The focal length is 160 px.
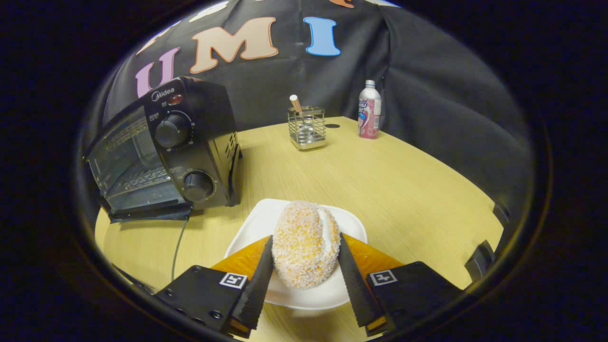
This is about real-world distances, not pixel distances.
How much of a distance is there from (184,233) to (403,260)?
0.876 feet

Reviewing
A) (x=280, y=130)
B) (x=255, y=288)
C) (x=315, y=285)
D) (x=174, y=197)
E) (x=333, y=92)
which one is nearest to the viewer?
(x=255, y=288)

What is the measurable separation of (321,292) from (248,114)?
0.636 meters

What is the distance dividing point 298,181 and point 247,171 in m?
0.108

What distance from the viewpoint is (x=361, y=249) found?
0.101 meters

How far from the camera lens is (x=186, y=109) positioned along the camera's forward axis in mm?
90

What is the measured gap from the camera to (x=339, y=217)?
0.535 feet

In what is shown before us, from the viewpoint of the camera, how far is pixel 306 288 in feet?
0.307

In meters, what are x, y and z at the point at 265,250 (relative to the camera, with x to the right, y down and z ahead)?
(-0.033, 0.066, 0.107)

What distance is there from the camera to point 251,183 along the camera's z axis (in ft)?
0.807

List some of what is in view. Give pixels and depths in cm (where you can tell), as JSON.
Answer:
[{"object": "sugary bun", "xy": [306, 250], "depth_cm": 10.1}, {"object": "white plate", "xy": [256, 223], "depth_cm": 16.3}, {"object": "open oven", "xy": [162, 152]}]

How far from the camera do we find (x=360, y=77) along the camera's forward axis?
54.5 cm

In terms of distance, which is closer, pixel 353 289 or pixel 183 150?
pixel 353 289

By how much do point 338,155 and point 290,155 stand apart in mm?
99

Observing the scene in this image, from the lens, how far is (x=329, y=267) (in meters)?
0.099

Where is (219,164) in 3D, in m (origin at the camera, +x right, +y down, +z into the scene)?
(-0.096, -0.016, 0.150)

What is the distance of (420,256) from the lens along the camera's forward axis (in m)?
0.111

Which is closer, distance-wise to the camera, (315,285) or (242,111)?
(315,285)
